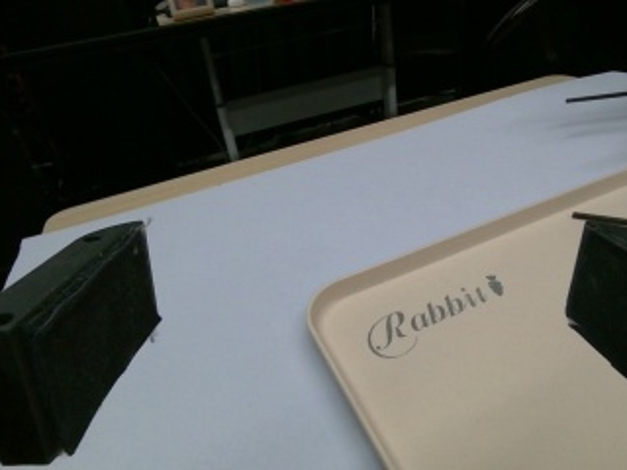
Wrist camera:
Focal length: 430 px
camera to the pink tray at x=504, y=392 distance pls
8.3 inches.

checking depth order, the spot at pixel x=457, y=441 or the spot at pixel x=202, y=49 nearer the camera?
The spot at pixel x=457, y=441.

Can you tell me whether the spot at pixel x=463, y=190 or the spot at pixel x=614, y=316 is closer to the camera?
The spot at pixel x=614, y=316.

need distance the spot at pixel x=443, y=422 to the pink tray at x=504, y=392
1.4 inches.

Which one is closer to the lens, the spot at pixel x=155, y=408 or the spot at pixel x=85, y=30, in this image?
The spot at pixel x=155, y=408.

